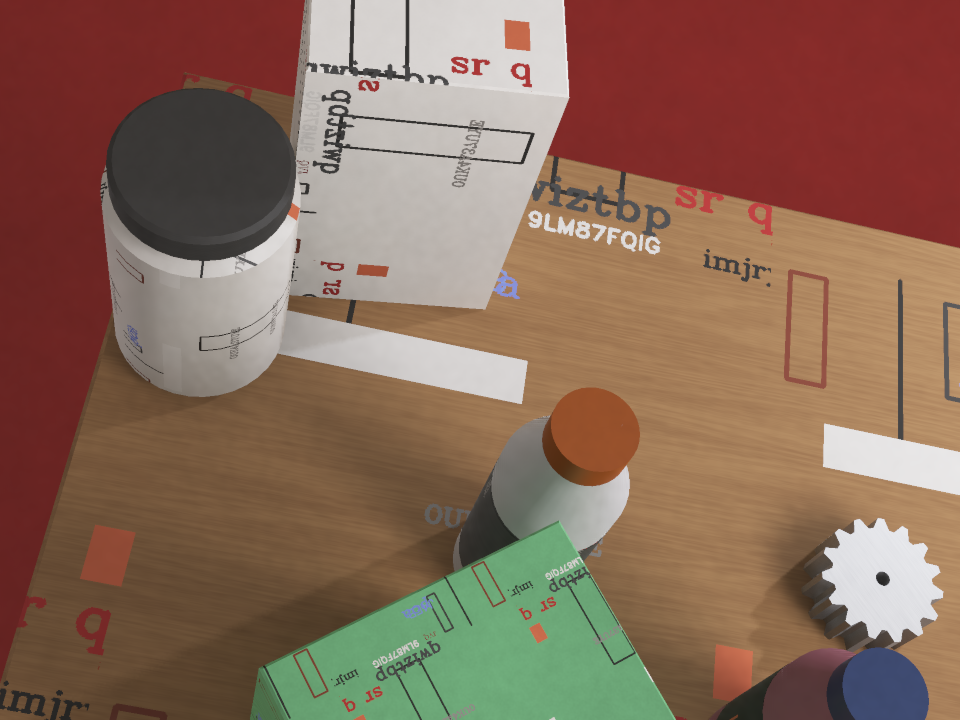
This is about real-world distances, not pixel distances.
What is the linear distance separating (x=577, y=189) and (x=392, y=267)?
120 mm

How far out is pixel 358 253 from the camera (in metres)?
0.582

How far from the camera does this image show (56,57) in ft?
4.785

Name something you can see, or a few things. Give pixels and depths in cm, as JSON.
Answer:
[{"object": "box", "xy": [420, 143], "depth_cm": 51.2}, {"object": "bottle", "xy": [556, 477], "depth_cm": 46.4}]

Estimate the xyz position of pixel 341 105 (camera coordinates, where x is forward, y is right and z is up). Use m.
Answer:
(0.490, -0.049, 0.090)

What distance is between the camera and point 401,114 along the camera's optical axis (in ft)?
1.626

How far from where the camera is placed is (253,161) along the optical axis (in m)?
0.491

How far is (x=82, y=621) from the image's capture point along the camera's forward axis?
1.758 ft

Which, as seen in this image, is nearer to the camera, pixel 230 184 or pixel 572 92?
pixel 230 184

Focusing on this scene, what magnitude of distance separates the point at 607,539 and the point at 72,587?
219 millimetres

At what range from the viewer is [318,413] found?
0.592 meters

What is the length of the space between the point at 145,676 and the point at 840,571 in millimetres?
284

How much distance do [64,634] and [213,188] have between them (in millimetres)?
184

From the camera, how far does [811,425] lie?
634mm

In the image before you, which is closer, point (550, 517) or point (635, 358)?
point (550, 517)

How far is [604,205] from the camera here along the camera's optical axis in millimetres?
666

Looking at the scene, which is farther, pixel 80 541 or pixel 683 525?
pixel 683 525

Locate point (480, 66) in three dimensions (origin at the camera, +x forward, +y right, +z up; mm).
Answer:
(486, 0, 103)
